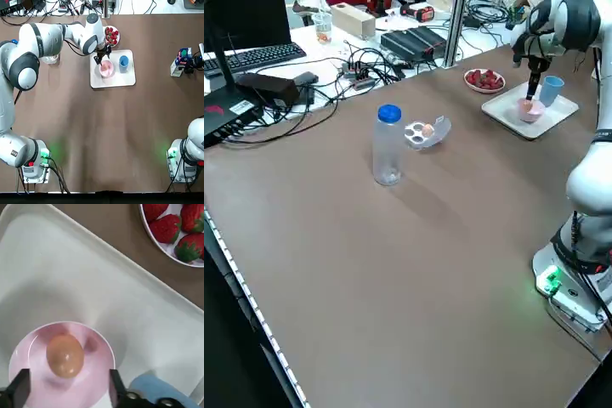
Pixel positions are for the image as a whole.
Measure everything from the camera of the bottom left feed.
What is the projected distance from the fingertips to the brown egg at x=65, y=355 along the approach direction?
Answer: About 4.2 centimetres.
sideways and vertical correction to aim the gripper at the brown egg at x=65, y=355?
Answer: Go 0.8 centimetres to the left and 0.6 centimetres up.
